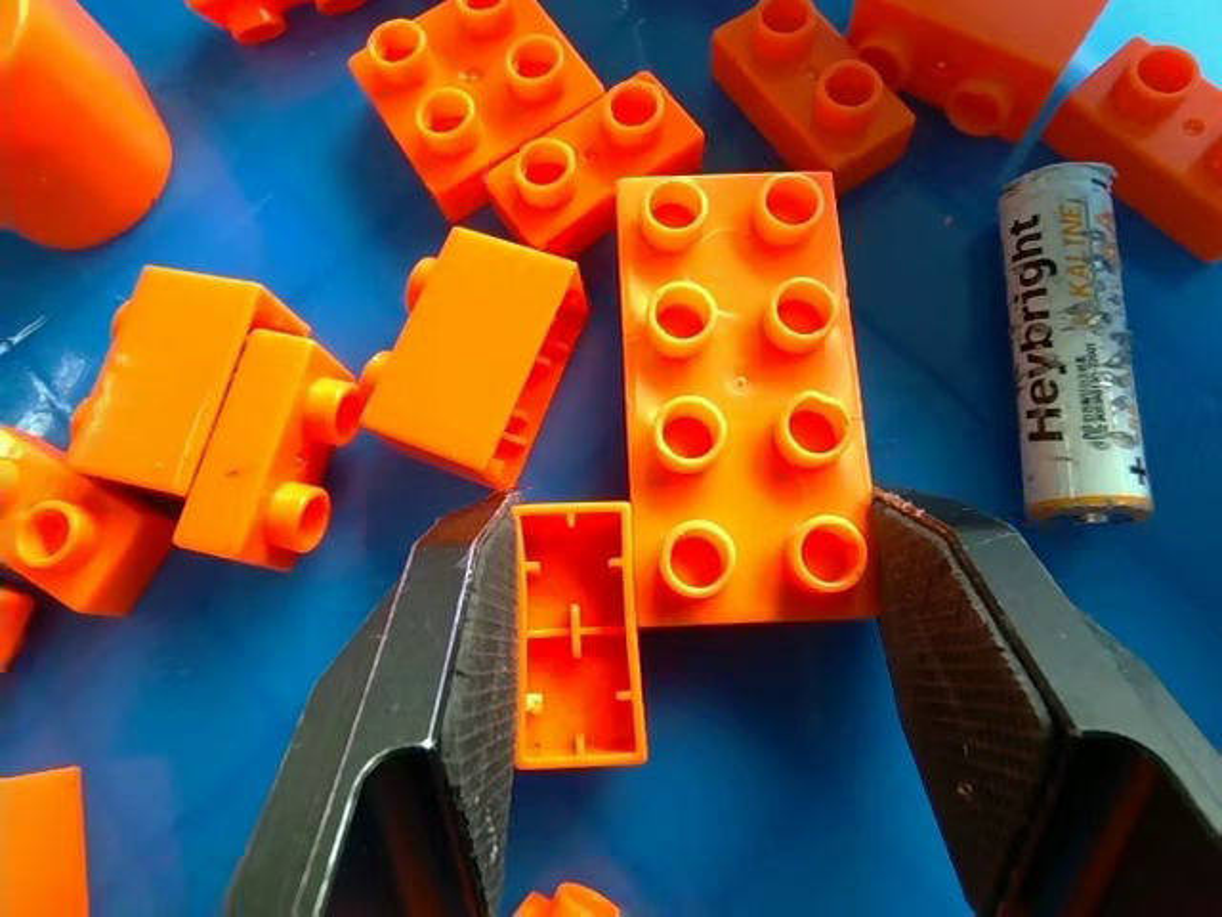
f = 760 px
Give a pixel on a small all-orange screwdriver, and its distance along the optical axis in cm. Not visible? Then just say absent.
absent
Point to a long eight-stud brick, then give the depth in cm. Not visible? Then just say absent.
column 743, row 394, 9.9 centimetres
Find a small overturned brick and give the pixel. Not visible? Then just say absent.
column 575, row 631
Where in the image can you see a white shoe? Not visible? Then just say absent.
absent
